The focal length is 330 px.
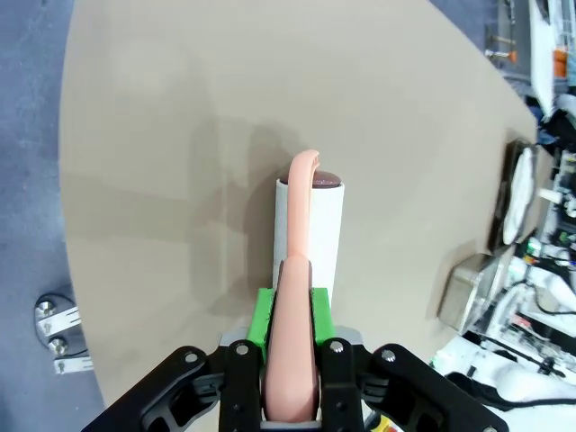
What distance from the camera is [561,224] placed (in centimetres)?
326.8

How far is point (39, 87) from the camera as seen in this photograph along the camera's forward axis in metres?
0.596

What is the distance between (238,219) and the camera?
8.49 inches

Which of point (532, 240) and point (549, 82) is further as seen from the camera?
point (532, 240)

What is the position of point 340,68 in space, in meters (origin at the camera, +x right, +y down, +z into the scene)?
(0.041, -0.118, 0.234)

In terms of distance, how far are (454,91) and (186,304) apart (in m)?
0.392

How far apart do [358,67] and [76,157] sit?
218 millimetres

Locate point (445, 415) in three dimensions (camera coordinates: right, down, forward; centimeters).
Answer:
(4.5, 5.5, 7.3)

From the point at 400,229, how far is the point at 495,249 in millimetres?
464

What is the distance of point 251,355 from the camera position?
102 mm

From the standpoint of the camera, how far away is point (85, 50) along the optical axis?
125 millimetres

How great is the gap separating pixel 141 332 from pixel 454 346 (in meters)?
1.044

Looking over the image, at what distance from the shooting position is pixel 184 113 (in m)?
0.172

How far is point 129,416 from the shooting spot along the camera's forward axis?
7.3 cm

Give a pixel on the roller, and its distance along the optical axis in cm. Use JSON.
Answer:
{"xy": [308, 225], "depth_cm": 17.5}

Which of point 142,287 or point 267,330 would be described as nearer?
point 267,330

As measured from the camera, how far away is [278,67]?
0.200 m

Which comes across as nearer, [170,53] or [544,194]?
[170,53]
